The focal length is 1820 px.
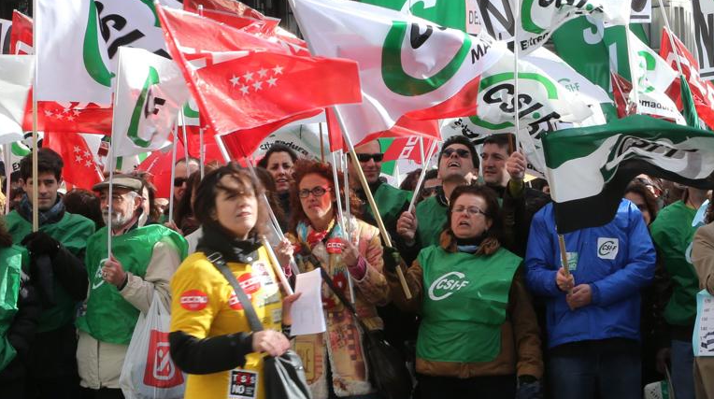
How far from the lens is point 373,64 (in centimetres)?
924

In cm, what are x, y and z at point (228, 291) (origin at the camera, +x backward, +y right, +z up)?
(-680, -48, -34)

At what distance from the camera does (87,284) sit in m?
9.11

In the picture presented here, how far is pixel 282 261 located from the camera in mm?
7941

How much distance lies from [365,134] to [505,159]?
1.15m

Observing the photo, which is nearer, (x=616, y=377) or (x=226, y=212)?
(x=226, y=212)

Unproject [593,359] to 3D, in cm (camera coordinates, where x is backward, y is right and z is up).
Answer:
(-878, 114, -77)

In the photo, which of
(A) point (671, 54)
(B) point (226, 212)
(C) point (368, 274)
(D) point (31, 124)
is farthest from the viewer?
(A) point (671, 54)

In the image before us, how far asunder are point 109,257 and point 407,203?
226 centimetres

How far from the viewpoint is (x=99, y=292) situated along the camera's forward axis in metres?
8.95

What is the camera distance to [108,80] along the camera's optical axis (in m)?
10.0

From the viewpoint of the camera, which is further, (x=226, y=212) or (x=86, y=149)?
(x=86, y=149)

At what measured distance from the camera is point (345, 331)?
872 cm

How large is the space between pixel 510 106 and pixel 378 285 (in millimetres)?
3363

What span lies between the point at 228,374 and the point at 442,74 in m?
3.09

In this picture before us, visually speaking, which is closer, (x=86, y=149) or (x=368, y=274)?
(x=368, y=274)

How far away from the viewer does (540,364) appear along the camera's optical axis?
868cm

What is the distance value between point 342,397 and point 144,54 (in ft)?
6.49

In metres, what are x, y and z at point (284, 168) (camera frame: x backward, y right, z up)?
(-10.62, -0.42, 0.18)

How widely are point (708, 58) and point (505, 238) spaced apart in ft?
19.9

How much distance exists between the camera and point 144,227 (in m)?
8.85

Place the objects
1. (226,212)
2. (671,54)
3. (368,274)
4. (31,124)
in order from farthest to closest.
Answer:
(671,54), (31,124), (368,274), (226,212)

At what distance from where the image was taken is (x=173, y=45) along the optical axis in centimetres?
869
